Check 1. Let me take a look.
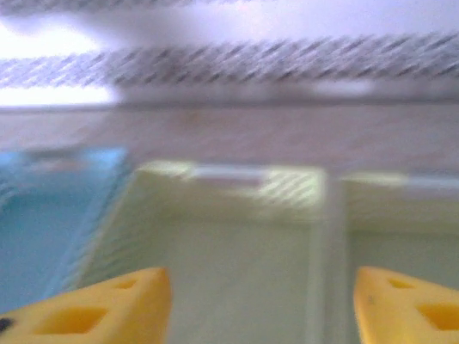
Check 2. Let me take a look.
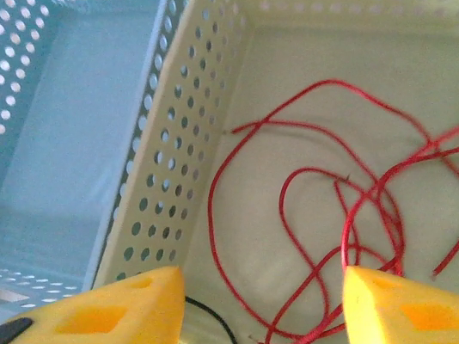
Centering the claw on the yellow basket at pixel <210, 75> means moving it 3.8cm to the left and 1.8cm up.
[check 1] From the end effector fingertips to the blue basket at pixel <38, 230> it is 44.5cm.
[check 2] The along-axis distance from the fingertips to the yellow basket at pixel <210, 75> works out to 18.1cm.
